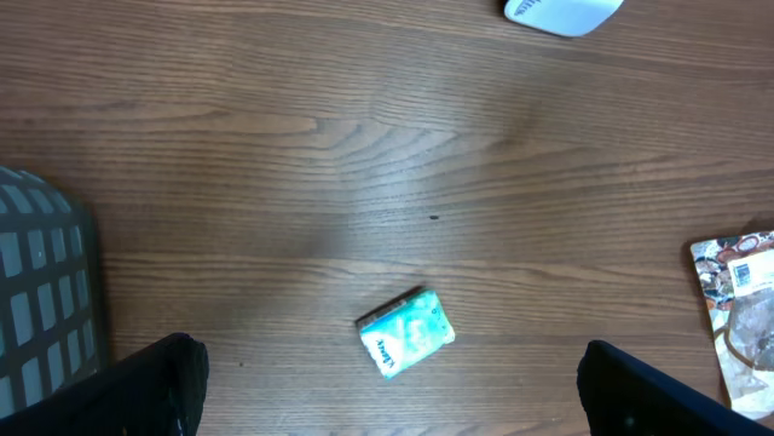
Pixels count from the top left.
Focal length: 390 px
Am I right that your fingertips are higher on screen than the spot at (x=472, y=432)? yes
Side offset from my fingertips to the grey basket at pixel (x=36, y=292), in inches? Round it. left 8 inches
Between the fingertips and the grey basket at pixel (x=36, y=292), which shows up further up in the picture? the grey basket at pixel (x=36, y=292)
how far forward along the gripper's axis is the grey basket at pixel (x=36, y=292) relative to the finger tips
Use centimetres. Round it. 11 centimetres
